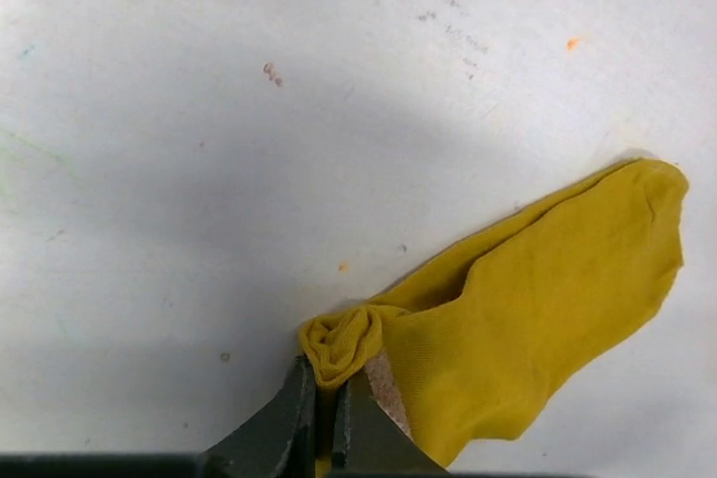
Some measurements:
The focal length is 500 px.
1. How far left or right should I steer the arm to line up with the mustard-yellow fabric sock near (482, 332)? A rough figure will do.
5 centimetres right.
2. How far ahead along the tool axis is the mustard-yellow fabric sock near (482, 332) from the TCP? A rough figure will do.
About 3 centimetres.
